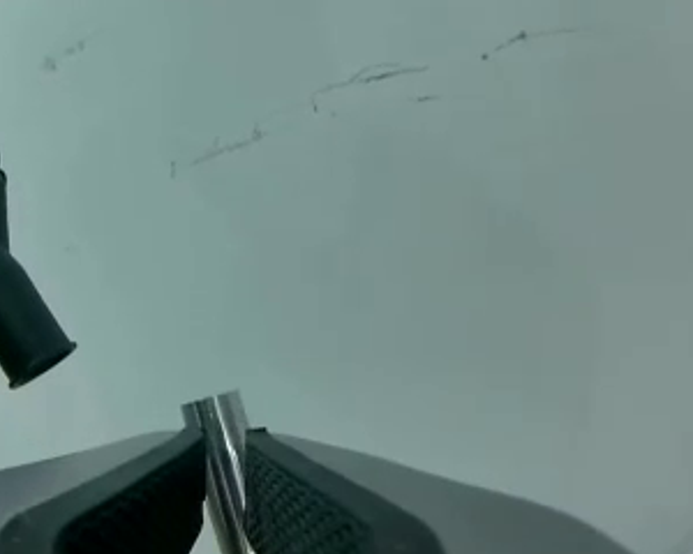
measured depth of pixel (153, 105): 10 inches.
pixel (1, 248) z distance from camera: 4 inches.
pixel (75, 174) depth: 10 inches.
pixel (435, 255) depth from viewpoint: 11 inches.
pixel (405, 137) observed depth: 10 inches.
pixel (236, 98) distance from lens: 10 inches.
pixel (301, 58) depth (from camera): 9 inches.
